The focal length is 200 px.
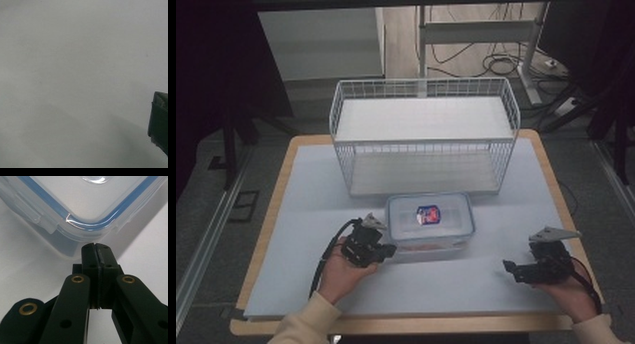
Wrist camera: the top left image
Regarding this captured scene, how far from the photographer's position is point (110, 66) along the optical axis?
5.77 inches

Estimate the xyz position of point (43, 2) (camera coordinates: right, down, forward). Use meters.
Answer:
(-0.034, -0.068, 0.167)

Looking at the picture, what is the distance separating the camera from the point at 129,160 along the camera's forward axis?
12.2 cm

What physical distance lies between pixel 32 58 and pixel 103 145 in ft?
0.251

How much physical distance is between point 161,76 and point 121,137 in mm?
52

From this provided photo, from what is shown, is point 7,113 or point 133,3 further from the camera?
point 133,3

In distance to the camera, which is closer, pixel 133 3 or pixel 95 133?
pixel 95 133

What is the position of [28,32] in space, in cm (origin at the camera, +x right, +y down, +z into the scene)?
(-4.3, -4.0, 15.3)

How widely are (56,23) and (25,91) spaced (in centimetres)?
6.1

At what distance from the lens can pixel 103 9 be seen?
0.552 ft

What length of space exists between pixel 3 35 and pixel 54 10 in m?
0.046

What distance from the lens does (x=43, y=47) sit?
0.148 metres

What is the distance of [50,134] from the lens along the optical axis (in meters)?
0.122

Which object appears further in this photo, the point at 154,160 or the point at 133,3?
the point at 133,3

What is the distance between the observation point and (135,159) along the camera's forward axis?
0.401 ft

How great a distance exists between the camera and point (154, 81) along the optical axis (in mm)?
145

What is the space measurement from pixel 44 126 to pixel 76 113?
22 mm

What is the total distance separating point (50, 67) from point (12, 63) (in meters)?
0.028

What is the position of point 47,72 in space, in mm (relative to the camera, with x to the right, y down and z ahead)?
(-26, -8, 140)

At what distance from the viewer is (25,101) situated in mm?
130

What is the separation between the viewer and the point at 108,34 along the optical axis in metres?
0.158
